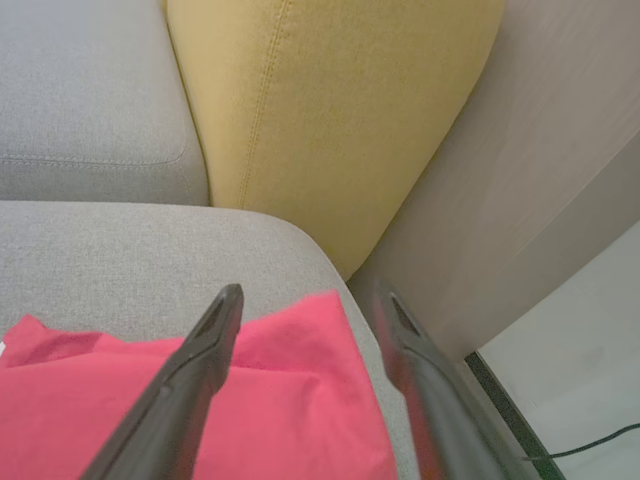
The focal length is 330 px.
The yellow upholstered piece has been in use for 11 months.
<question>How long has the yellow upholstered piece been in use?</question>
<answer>It has been in use for 11 months.</answer>
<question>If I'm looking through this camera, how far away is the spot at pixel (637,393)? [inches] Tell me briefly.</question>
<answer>From the viewpoint of this photo, the spot at pixel (637,393) is 19.2in away.</answer>
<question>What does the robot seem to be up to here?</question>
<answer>It seems to be about to pick up or handle the cloth on the seat.</answer>
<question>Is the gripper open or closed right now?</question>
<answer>The gripper is open.</answer>
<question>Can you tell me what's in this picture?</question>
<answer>A robot gripper's two dark fingers reach over a pinkish-red cloth lying on a grey upholstered seat, with a yellow padded piece behind it and a plain greyish-brown panel to the right.</answer>
